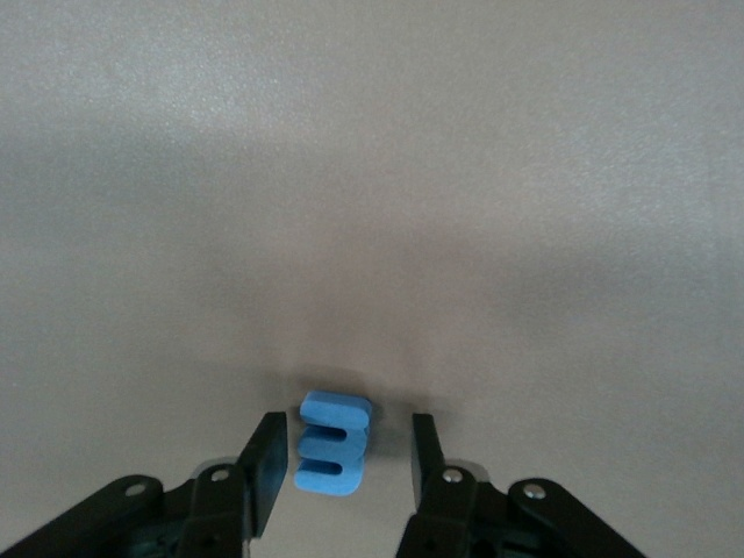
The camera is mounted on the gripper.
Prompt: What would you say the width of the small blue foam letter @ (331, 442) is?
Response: about 2.3 centimeters

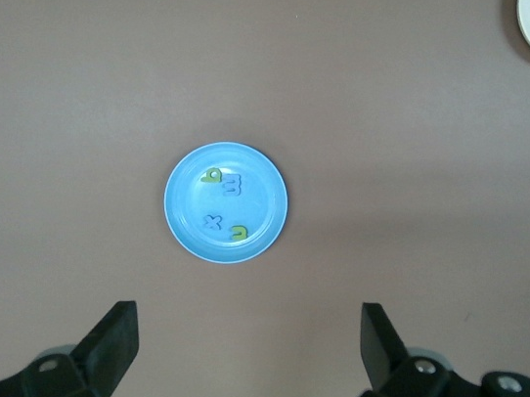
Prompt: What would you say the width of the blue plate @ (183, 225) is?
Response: about 20.2 centimeters

